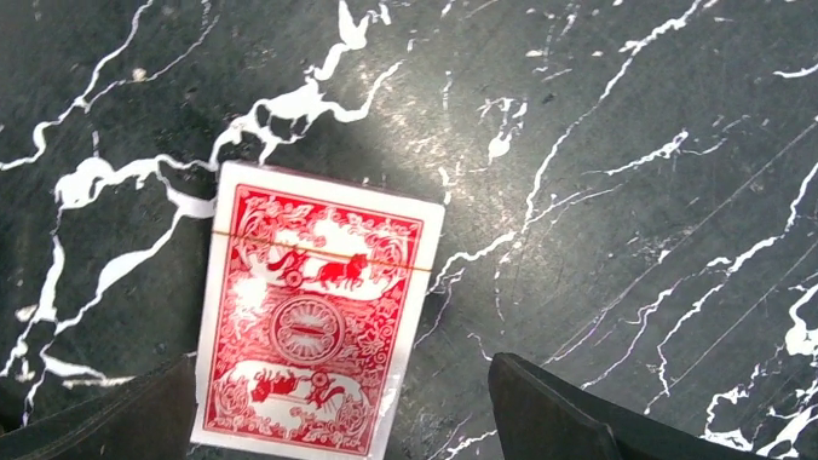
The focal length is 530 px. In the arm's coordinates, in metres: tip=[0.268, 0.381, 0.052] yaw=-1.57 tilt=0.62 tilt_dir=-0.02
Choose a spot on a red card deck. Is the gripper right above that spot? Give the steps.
Red card deck: pixel (321, 315)
Going straight down, the gripper lands at: (343, 346)
Gap right in the image ≈ -0.006 m
Gap up in the image ≈ 0.010 m
Image right, in the arm's axes = (cos(yaw), sin(yaw)) = (cos(-1.57), sin(-1.57)) = (0.001, -1.000)
Image up, in the arm's axes = (-sin(yaw), cos(yaw)) = (1.000, 0.001)
Move = gap right × image right + gap up × image up = -0.006 × (0.001, -1.000) + 0.010 × (1.000, 0.001) = (0.010, 0.006) m
New position = tip + move = (0.268, 0.381) + (0.010, 0.006) = (0.278, 0.387) m
Distance to move = √(0.010² + 0.006²) = 0.012 m
Lined up (within 0.02 m)? 0.012 < 0.02, so yes
